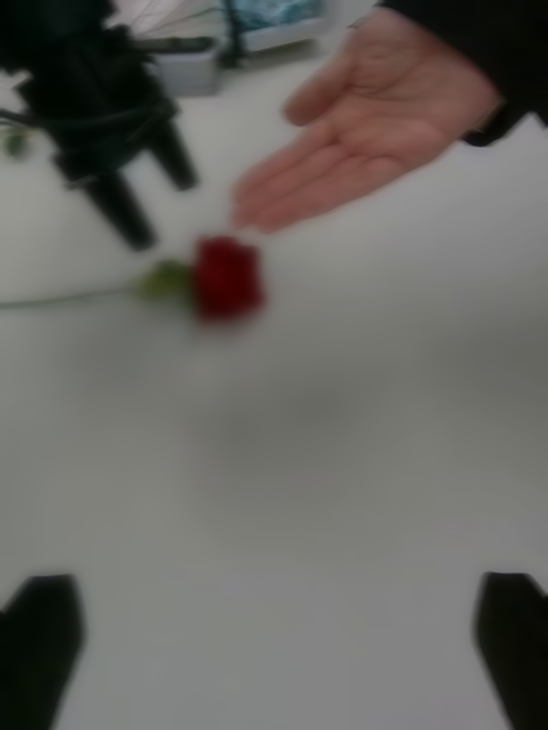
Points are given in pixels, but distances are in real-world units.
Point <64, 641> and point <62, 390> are 40.0cm apart.
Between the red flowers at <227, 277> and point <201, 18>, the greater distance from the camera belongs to point <201, 18>.
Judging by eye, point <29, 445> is 43.1cm from the camera.
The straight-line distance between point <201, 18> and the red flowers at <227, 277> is 53.9cm.
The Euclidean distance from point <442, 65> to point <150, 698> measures 46.0cm.
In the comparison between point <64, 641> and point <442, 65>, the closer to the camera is point <64, 641>.
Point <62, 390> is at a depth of 45.3cm.
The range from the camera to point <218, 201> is 53.8cm.
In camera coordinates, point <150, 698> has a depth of 33.2cm.
